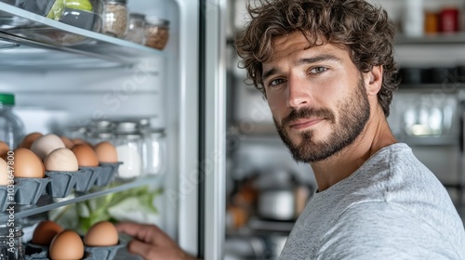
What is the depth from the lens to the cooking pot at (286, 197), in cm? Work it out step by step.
Opposite edges: (255, 188), (310, 188)
True size across the line of sight ≈ 28.9 cm
Apparent size = 310 - 255 = 55 px
Focal length ≈ 550 px
Depth = focal length * true size / apparent size = 550 * 28.9 / 55 = 289.0 cm
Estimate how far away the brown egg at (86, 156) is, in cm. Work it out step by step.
Opposite edges: (72, 147), (98, 165)
True size across the line of sight ≈ 6.4 cm
Apparent size = sqrt((98 - 72)^2 + (165 - 147)^2) = 32 px
Depth = focal length * true size / apparent size = 550 * 6.4 / 32 = 110.0 cm
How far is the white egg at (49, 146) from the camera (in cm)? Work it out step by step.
Opposite edges: (34, 153), (60, 137)
True size across the line of sight ≈ 5.9 cm
Apparent size = sqrt((60 - 34)^2 + (153 - 137)^2) = 31 px
Depth = focal length * true size / apparent size = 550 * 5.9 / 31 = 104.7 cm
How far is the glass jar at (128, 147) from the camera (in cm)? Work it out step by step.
Opposite edges: (128, 121), (129, 179)
True size across the line of sight ≈ 14.2 cm
Apparent size = sqrt((129 - 128)^2 + (179 - 121)^2) = 58 px
Depth = focal length * true size / apparent size = 550 * 14.2 / 58 = 134.7 cm
